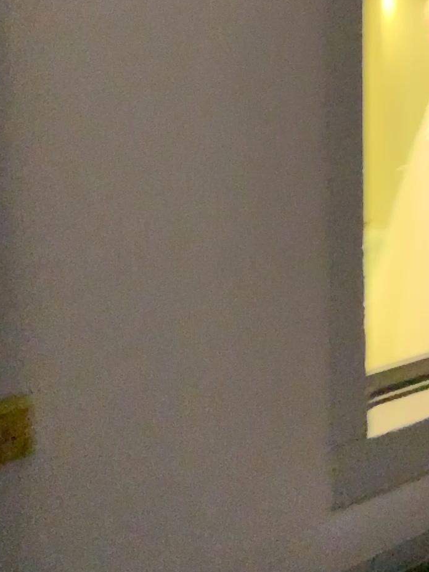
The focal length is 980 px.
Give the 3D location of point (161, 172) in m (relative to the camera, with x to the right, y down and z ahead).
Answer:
(-0.11, -0.24, 2.05)

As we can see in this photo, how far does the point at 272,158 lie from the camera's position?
7.40ft

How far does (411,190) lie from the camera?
14.0 feet

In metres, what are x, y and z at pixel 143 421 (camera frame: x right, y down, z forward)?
(-0.15, 0.29, 2.11)

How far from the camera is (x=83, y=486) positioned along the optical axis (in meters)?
2.03

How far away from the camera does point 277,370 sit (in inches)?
92.7

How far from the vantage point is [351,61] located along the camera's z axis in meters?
2.39

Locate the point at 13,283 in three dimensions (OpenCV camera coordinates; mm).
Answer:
(-381, -4, 1850)

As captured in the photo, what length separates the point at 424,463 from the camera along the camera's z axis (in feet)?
9.15

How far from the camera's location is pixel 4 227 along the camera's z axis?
71.6 inches

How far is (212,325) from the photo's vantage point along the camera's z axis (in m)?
2.20

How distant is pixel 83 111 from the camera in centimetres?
190
